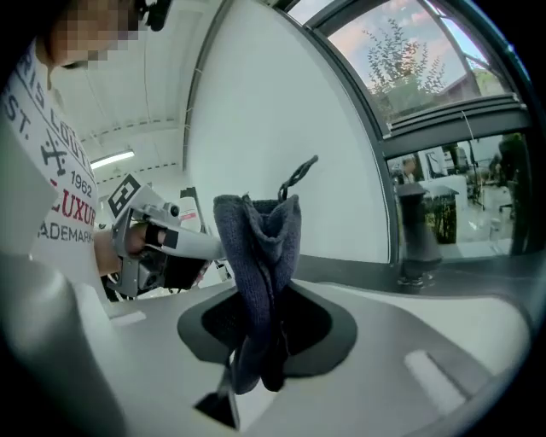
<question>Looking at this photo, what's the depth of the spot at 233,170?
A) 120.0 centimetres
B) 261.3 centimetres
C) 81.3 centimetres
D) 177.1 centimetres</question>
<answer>C</answer>
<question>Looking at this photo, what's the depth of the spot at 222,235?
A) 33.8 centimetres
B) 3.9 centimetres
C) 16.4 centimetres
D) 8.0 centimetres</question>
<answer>D</answer>
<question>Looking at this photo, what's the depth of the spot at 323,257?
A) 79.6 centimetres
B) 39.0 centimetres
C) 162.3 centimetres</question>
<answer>B</answer>
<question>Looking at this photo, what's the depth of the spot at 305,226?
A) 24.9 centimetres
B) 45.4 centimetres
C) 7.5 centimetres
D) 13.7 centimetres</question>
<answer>B</answer>
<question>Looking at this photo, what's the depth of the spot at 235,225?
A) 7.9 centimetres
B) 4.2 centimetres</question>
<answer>A</answer>
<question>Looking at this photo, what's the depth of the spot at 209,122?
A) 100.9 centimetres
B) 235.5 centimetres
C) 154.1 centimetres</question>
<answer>A</answer>
